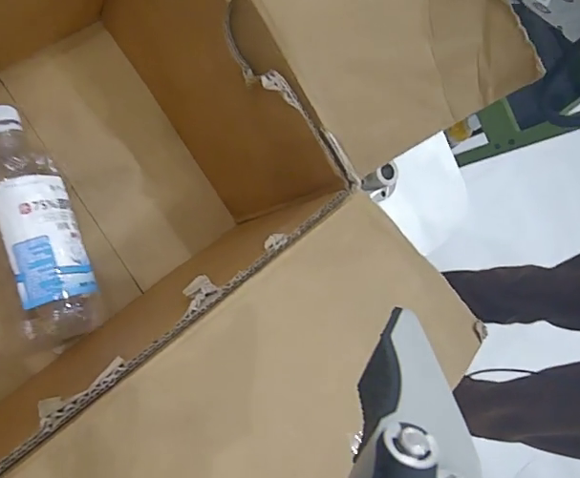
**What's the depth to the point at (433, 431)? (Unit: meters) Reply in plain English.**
In camera coordinates, the point at (433, 431) has a depth of 0.096 meters.

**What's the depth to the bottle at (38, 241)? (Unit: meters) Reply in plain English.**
In camera coordinates, the bottle at (38, 241) has a depth of 0.286 meters.

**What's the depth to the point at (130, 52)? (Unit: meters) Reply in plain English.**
In camera coordinates, the point at (130, 52) has a depth of 0.401 meters.

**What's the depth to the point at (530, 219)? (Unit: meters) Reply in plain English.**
In camera coordinates, the point at (530, 219) has a depth of 1.803 meters.

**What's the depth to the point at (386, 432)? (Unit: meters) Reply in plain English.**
In camera coordinates, the point at (386, 432) has a depth of 0.089 meters.

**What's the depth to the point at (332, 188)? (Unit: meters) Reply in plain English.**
In camera coordinates, the point at (332, 188) has a depth of 0.332 meters.

